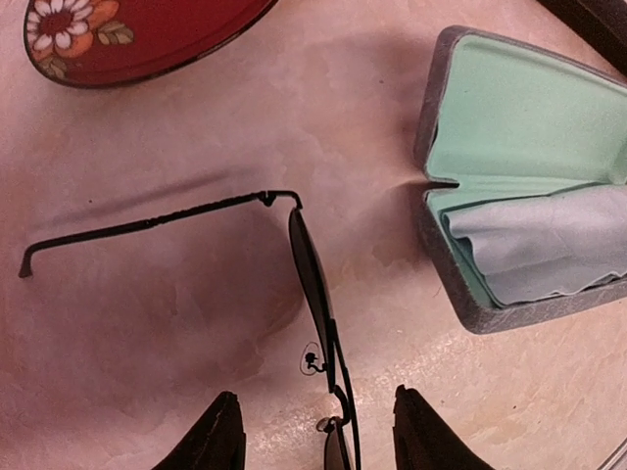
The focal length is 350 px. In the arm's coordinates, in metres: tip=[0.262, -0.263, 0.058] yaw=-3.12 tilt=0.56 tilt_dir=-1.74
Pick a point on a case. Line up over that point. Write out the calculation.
Case: at (521, 121)
Spot straight below the gripper: (304, 362)
Offset right in the picture ≈ 0.104 m
Offset up in the picture ≈ 0.107 m
Picture right, in the arm's axes = (cos(yaw), sin(yaw)) = (cos(-3.12), sin(-3.12)) = (-1.000, -0.022)
Picture up, in the arm's axes = (-sin(yaw), cos(yaw)) = (0.022, -1.000)
Move = offset right * picture right + offset up * picture up = 0.104 * (-1.000, -0.022) + 0.107 * (0.022, -1.000) = (-0.102, -0.109) m
Goal = tip + move = (0.262, -0.263) + (-0.102, -0.109) = (0.160, -0.372) m
Distance to move = sqrt((-0.102)^2 + (-0.109)^2) = 0.149 m
Lined up before the move (within 0.02 m)? 0.149 >= 0.02, so no
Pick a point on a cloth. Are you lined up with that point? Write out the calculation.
Cloth: at (545, 247)
Spot straight below the gripper: (304, 362)
Offset right in the picture ≈ 0.111 m
Offset up in the picture ≈ 0.047 m
Picture right, in the arm's axes = (cos(yaw), sin(yaw)) = (cos(-3.12), sin(-3.12)) = (-1.000, -0.022)
Picture up, in the arm's axes = (-sin(yaw), cos(yaw)) = (0.022, -1.000)
Move = offset right * picture right + offset up * picture up = 0.111 * (-1.000, -0.022) + 0.047 * (0.022, -1.000) = (-0.110, -0.049) m
Goal = tip + move = (0.262, -0.263) + (-0.110, -0.049) = (0.152, -0.312) m
Distance to move = sqrt((-0.110)^2 + (-0.049)^2) = 0.120 m
Lined up (within 0.02 m)? 0.120 >= 0.02, so no
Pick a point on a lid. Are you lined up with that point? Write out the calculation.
Lid: at (83, 43)
Spot straight below the gripper: (304, 362)
Offset right in the picture ≈ -0.115 m
Offset up in the picture ≈ 0.158 m
Picture right, in the arm's axes = (cos(yaw), sin(yaw)) = (cos(-3.12), sin(-3.12)) = (-1.000, -0.022)
Picture up, in the arm's axes = (-sin(yaw), cos(yaw)) = (0.022, -1.000)
Move = offset right * picture right + offset up * picture up = -0.115 * (-1.000, -0.022) + 0.158 * (0.022, -1.000) = (0.118, -0.155) m
Goal = tip + move = (0.262, -0.263) + (0.118, -0.155) = (0.380, -0.418) m
Distance to move = sqrt(0.118^2 + (-0.155)^2) = 0.195 m
Lined up (within 0.02 m)? 0.195 >= 0.02, so no
